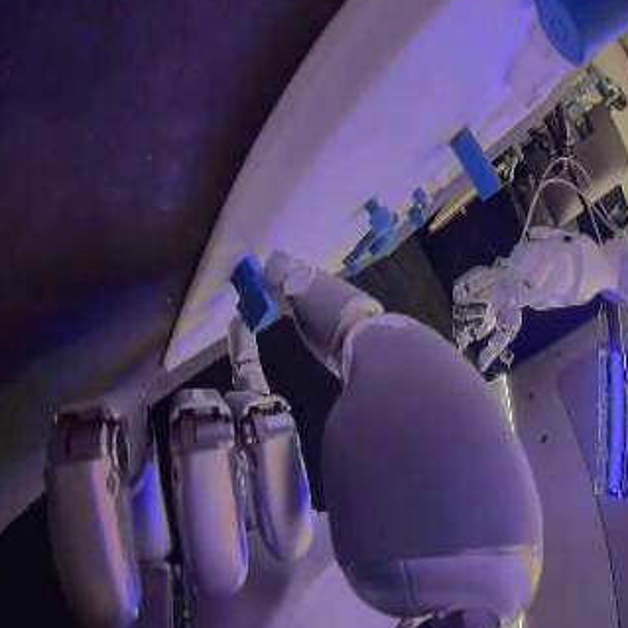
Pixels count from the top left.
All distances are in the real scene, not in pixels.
Operator: need distance the spot at pixel (249, 203) to the spot at pixel (128, 337)
Robot: ~76 millimeters
Operator: What's the depth of the spot at pixel (126, 199) in this frame?
Robot: ~58 millimeters
Operator: The spot at pixel (125, 343) or the spot at pixel (540, 406): which one is nearer the camera?
Robot: the spot at pixel (125, 343)
Operator: Camera distance of the spot at pixel (227, 270)?
Robot: ~125 millimeters
Operator: Say the depth of the spot at pixel (249, 203).
Robot: ~93 millimeters
Operator: How far would I have to move to get from the spot at pixel (125, 343) to the spot at pixel (126, 199) in a straight line?
Robot: ~73 millimeters
Operator: Find the distance between the spot at pixel (128, 337) and the camera.
Robot: ~107 millimeters
